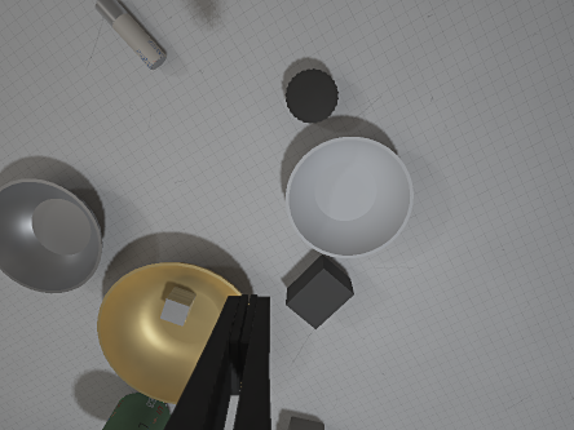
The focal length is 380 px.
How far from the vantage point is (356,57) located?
0.32 metres

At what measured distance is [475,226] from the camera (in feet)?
1.20

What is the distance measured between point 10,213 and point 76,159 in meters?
0.08

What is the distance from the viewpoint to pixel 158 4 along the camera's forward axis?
315 millimetres

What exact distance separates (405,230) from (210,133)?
210 millimetres

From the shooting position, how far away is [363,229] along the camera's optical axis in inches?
14.16

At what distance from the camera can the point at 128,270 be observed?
39.9cm

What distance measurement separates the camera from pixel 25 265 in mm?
380

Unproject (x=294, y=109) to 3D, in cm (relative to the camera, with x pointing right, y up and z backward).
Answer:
(0.6, 9.2, -31.8)

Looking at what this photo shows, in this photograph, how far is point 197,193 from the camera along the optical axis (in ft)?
1.21

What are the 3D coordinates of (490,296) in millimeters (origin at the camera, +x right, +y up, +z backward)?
(208, -82, -388)

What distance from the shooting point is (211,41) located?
0.32 m
